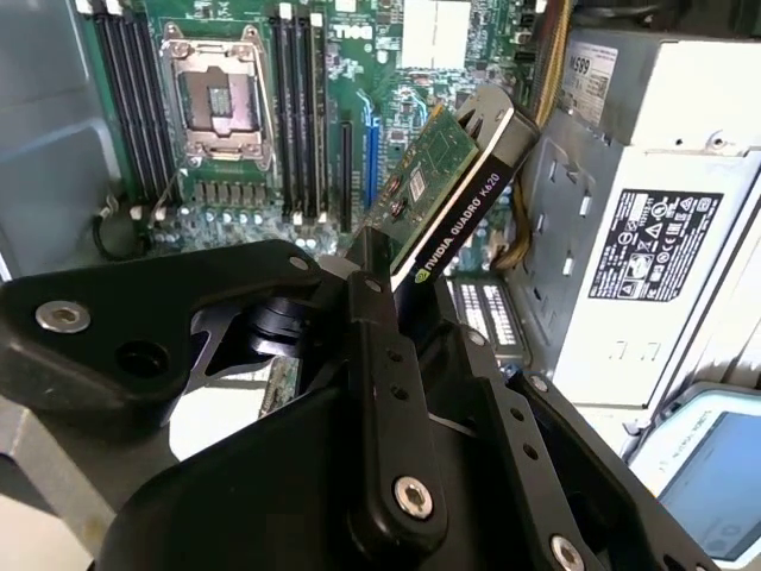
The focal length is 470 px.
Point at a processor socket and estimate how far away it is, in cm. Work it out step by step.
Position in the image: (220, 107)
Edge pixels: (168, 99), (267, 93)
Apparent size = √((267 − 168)² + (99 − 93)²) = 99 px
Physical size ≈ 7.6 cm
Distance = focal length × physical size / apparent size = 470 × 7.6 / 99 = 36.1 cm
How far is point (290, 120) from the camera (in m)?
0.357
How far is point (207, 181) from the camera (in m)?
0.386
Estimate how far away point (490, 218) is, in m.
0.393
